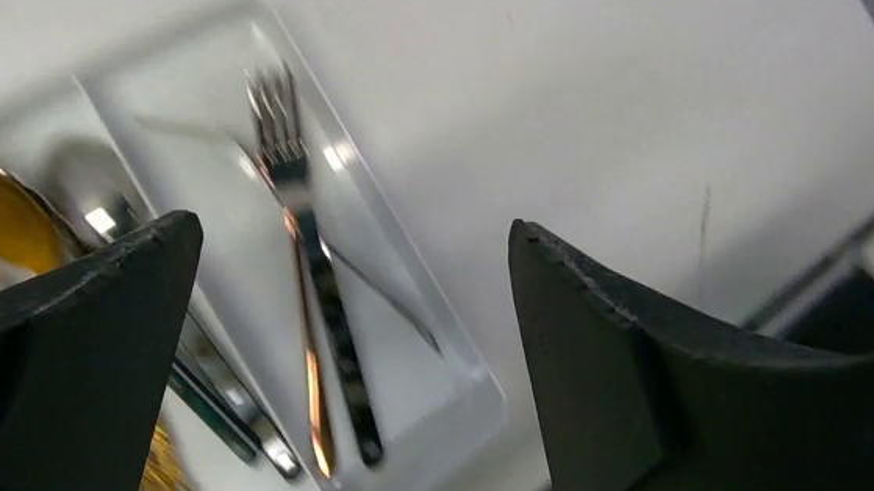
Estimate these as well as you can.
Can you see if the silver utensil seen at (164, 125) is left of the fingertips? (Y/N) Y
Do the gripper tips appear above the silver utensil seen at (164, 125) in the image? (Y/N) N.
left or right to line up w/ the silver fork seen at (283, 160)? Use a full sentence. The silver fork seen at (283, 160) is positioned to the gripper's left.
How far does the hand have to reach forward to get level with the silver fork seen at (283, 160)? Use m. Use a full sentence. The along-axis distance from the fingertips to the silver fork seen at (283, 160) works out to 0.132 m.
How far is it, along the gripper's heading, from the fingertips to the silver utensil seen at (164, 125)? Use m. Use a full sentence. In the pointing direction, the distance still to close between the jaws and the silver utensil seen at (164, 125) is 0.142 m.
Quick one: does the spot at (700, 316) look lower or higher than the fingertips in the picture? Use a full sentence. In the picture, the spot at (700, 316) appears lower than the fingertips.
